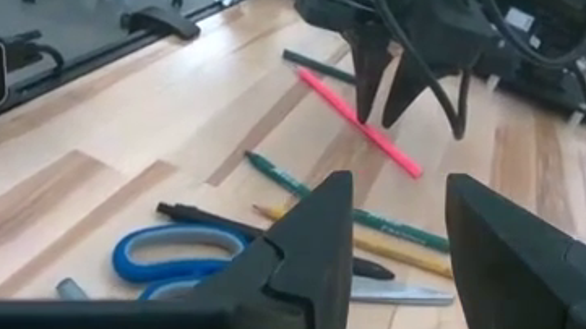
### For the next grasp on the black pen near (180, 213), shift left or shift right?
Left.

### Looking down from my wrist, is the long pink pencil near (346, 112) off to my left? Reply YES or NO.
YES

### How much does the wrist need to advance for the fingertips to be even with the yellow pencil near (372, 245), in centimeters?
That'd be 18.9cm.

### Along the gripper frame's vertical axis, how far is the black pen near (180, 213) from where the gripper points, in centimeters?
It's 11.2cm down in the gripper's frame.

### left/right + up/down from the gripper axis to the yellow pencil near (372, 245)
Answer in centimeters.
Shift 0.3cm right and 15.0cm down.

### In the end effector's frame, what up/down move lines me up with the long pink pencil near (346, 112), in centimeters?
Go 12.2cm down.

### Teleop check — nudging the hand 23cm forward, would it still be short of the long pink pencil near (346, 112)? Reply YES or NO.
YES

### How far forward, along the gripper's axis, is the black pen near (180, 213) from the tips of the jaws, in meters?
0.168m or so.

